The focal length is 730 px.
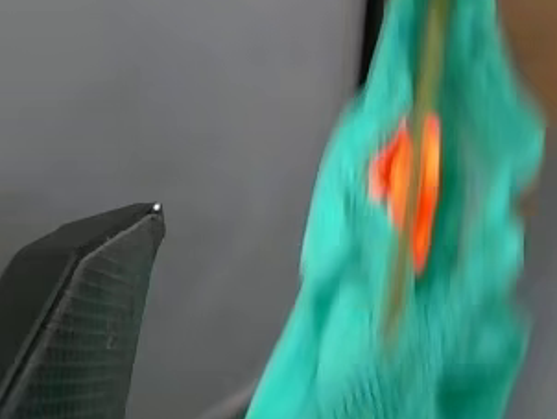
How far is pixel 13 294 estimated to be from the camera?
0.076m

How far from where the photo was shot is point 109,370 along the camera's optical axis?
9.0 centimetres

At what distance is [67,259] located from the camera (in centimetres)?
8.1

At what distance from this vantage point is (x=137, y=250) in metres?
0.099

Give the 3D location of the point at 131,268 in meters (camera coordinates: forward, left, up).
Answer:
(0.097, 0.019, -0.008)

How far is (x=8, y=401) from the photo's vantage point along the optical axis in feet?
0.213

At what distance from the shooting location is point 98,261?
85 millimetres

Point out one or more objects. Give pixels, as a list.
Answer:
- orange tag (402, 187)
- wire hanger (426, 65)

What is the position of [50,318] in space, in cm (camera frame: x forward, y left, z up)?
(7.3, 2.2, -1.0)

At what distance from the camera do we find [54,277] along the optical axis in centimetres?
7.8

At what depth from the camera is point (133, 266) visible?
9.8cm
